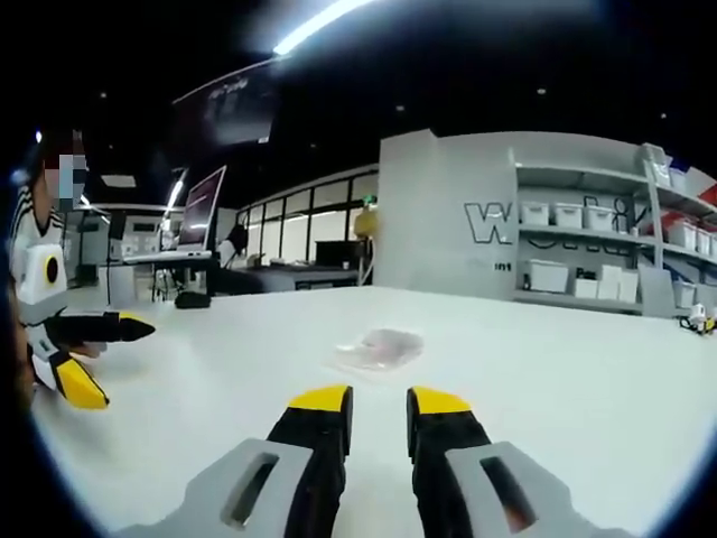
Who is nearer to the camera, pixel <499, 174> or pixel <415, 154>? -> Pixel <499, 174>
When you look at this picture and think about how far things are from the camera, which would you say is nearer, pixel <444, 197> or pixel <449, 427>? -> Pixel <449, 427>
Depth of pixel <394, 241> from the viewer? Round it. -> Approx. 2.8 metres
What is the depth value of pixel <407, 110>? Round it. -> Approx. 2.2 metres
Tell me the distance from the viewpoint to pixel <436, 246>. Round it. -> Approx. 2.6 metres
